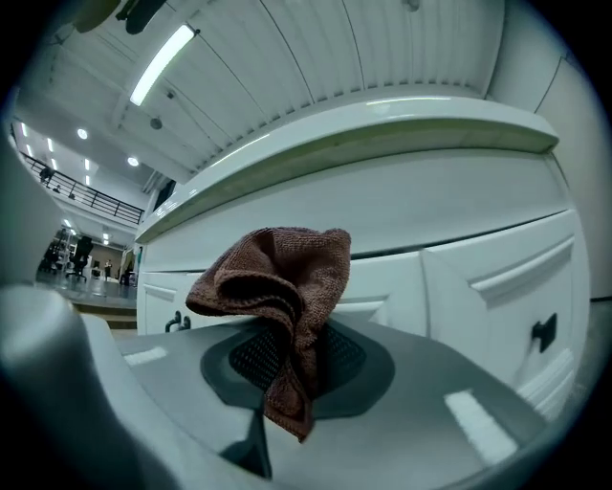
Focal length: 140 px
Prompt: Between the cloth @ [279, 287] and point [178, 283], how far is it?
Response: 24 centimeters

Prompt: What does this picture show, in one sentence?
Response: It shows a brown cloth held in a gripper in front of white cabinets, seen through a wide fisheye lens.

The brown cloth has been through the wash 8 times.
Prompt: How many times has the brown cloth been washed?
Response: The brown cloth has been washed 8 times.

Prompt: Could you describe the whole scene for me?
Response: A fisheye view shows a brown cloth held up by a dark gripper on a grey device, in front of white cabinets with dark handles. Above is a pale ribbed ceiling with a long bright light. Off to the left, a large open room stretches away beneath a railed upper level.

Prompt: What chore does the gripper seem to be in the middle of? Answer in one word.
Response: Cleaning

